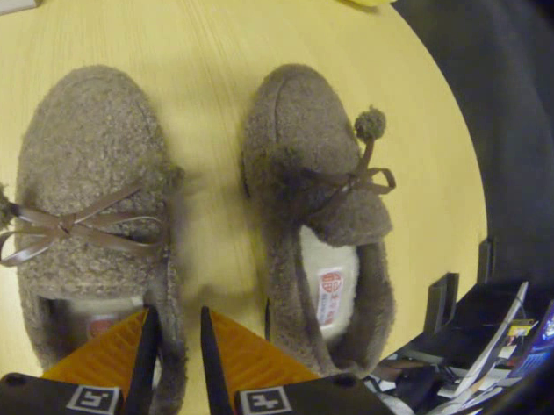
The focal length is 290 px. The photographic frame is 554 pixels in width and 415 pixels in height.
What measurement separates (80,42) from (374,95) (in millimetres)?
299

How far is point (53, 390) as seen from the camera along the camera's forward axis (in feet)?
0.152

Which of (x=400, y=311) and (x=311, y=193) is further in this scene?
(x=400, y=311)

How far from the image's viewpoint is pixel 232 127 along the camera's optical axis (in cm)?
20.8

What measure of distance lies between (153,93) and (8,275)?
190 mm

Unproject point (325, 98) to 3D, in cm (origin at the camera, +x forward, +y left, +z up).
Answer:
(16.2, -3.3, 7.4)

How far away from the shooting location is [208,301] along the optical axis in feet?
0.613

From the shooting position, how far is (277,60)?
0.781 ft

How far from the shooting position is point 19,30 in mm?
130

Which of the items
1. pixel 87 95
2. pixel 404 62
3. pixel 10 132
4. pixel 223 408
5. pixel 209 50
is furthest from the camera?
pixel 404 62

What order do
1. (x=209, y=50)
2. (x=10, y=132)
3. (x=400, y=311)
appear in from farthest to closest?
(x=400, y=311)
(x=209, y=50)
(x=10, y=132)

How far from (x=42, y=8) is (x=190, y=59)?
0.579 feet

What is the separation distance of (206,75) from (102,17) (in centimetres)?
12.5

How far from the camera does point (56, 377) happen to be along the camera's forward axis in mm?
57

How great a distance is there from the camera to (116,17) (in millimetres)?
175

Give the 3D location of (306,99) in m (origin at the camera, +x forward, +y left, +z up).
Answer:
(0.157, -0.021, 0.071)

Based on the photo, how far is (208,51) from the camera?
0.685 ft

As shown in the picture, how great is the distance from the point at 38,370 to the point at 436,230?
42.4cm

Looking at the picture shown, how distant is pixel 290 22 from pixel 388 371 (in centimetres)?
110.6

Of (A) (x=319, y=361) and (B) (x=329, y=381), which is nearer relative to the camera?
(B) (x=329, y=381)

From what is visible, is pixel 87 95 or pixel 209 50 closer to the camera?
pixel 87 95

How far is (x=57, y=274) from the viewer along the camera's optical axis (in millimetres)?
88

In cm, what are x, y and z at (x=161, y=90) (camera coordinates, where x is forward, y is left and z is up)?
(18.7, 8.1, 10.2)
